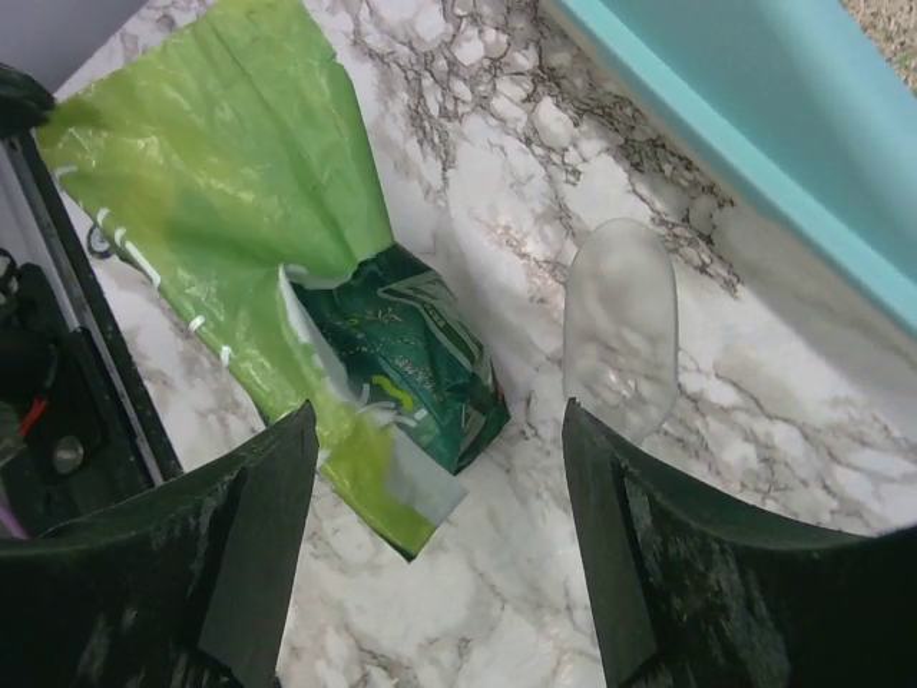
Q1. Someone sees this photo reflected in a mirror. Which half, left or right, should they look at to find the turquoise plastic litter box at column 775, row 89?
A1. Left

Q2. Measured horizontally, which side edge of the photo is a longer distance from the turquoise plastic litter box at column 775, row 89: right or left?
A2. Left

